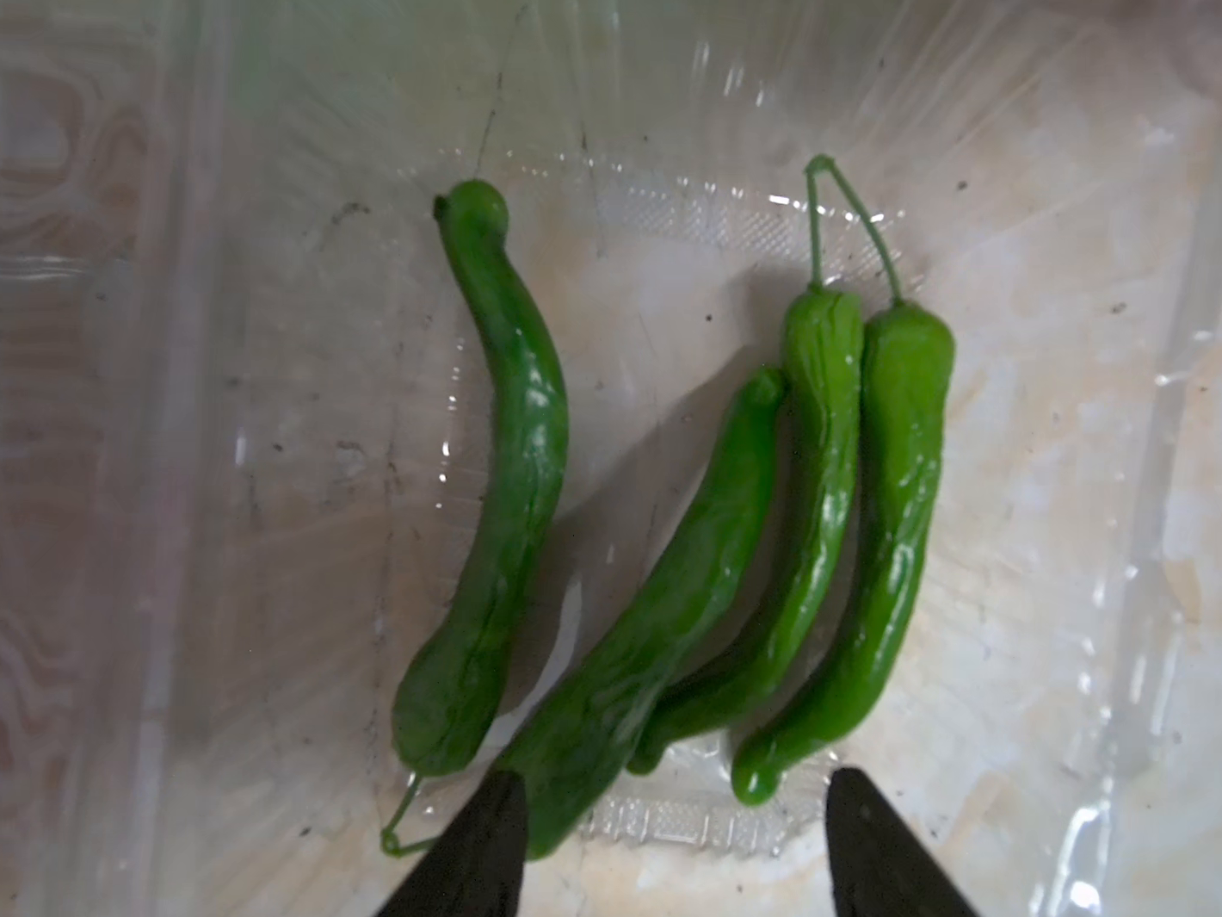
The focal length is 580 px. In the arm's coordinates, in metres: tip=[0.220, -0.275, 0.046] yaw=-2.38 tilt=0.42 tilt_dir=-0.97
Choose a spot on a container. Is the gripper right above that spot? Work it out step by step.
Container: at (1033, 107)
Going straight down, the gripper lands at: (658, 722)
Error right in the image: about 0.083 m
Error up in the image: about 0.124 m
Image right, in the arm's axes = (cos(yaw), sin(yaw)) = (cos(-2.38), sin(-2.38)) = (-0.724, -0.690)
Image up, in the arm's axes = (-sin(yaw), cos(yaw)) = (0.690, -0.724)
Move = error right * image right + error up * image up = 0.083 * (-0.724, -0.690) + 0.124 * (0.690, -0.724) = (0.025, -0.147) m
Goal = tip + move = (0.220, -0.275) + (0.025, -0.147) = (0.245, -0.422) m
Distance to move = sqrt(0.025^2 + (-0.147)^2) = 0.149 m
Lined up (within 0.02 m)? 0.149 >= 0.02, so no
